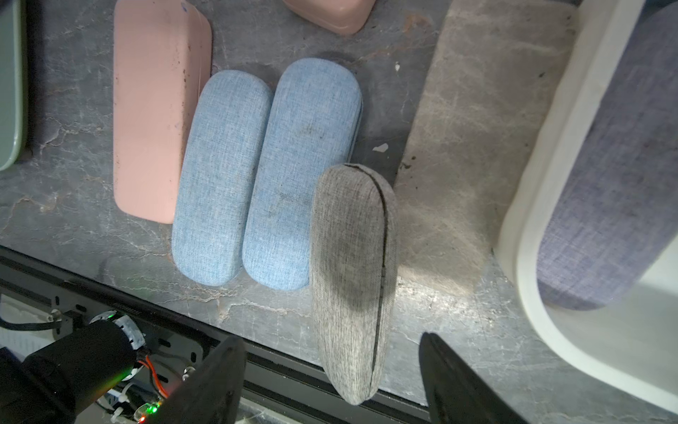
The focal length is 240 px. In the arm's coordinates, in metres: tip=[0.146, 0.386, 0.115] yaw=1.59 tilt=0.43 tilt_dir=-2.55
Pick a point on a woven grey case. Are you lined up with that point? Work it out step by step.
Woven grey case: at (354, 261)
Spot straight below the gripper: (349, 304)
Offset right in the image ≈ 0.003 m
Offset up in the image ≈ 0.024 m
Image right, in the arm's axes = (cos(yaw), sin(yaw)) = (cos(1.59), sin(1.59)) = (-0.019, 1.000)
Image up, in the arm's axes = (-sin(yaw), cos(yaw)) = (-1.000, -0.019)
Move = offset right · image right + offset up · image up = 0.003 · (-0.019, 1.000) + 0.024 · (-1.000, -0.019) = (-0.024, 0.003) m
Target = tip + move = (0.146, 0.386) + (-0.024, 0.003) = (0.122, 0.389) m
Length of the move = √((-0.024)² + 0.003²) = 0.024 m
Lined up (within 0.02 m)? 0.024 ≥ 0.02, so no
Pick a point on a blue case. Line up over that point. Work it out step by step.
Blue case: at (316, 108)
Spot straight below the gripper: (349, 304)
Offset right in the image ≈ -0.028 m
Offset up in the image ≈ 0.107 m
Image right, in the arm's axes = (cos(yaw), sin(yaw)) = (cos(1.59), sin(1.59)) = (-0.019, 1.000)
Image up, in the arm's axes = (-sin(yaw), cos(yaw)) = (-1.000, -0.019)
Move = offset right · image right + offset up · image up = -0.028 · (-0.019, 1.000) + 0.107 · (-1.000, -0.019) = (-0.106, -0.030) m
Target = tip + move = (0.146, 0.386) + (-0.106, -0.030) = (0.040, 0.356) m
Length of the move = √((-0.106)² + (-0.030)²) = 0.110 m
Lined up before moving (within 0.02 m)? 0.110 ≥ 0.02, so no
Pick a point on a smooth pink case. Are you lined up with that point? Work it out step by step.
Smooth pink case: at (161, 30)
Spot straight below the gripper: (349, 304)
Offset right in the image ≈ -0.150 m
Offset up in the image ≈ 0.166 m
Image right, in the arm's axes = (cos(yaw), sin(yaw)) = (cos(1.59), sin(1.59)) = (-0.019, 1.000)
Image up, in the arm's axes = (-sin(yaw), cos(yaw)) = (-1.000, -0.019)
Move = offset right · image right + offset up · image up = -0.150 · (-0.019, 1.000) + 0.166 · (-1.000, -0.019) = (-0.163, -0.153) m
Target = tip + move = (0.146, 0.386) + (-0.163, -0.153) = (-0.017, 0.233) m
Length of the move = √((-0.163)² + (-0.153)²) = 0.224 m
Lined up (within 0.02 m)? 0.224 ≥ 0.02, so no
